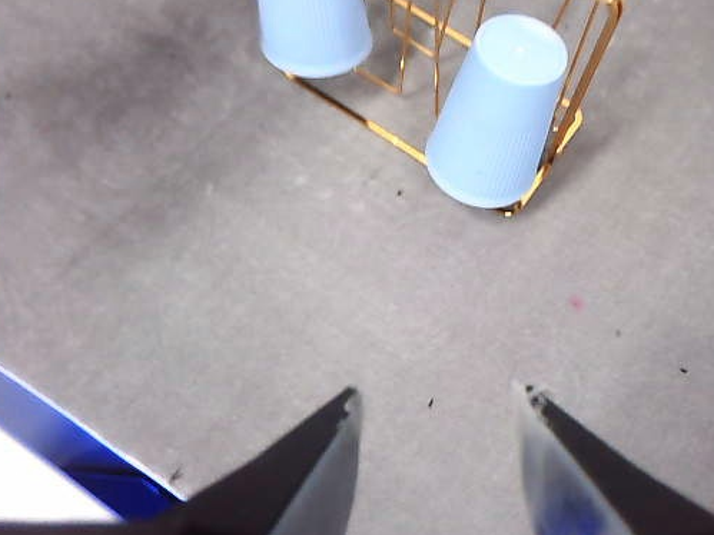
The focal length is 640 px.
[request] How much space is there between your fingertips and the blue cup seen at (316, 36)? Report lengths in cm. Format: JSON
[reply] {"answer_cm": 37.0}
